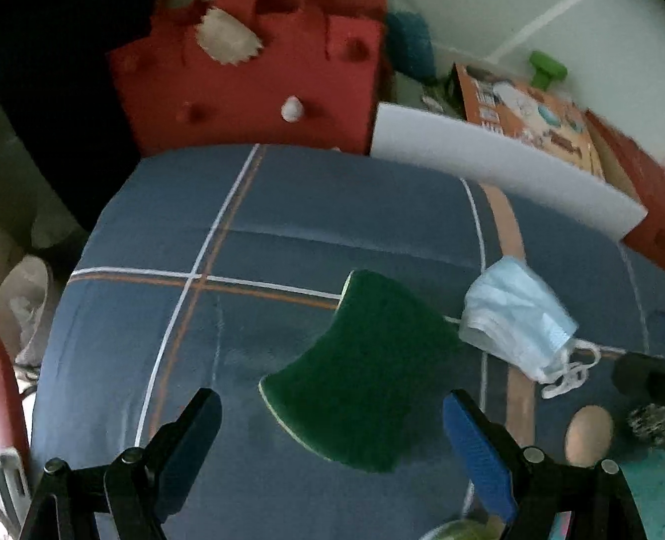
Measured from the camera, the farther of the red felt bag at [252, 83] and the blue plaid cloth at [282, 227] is the red felt bag.
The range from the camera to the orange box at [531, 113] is 314 mm.
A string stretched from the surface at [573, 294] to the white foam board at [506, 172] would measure 146 mm.
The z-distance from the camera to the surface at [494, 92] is 320 mm.
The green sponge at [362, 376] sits 136 mm from the camera.
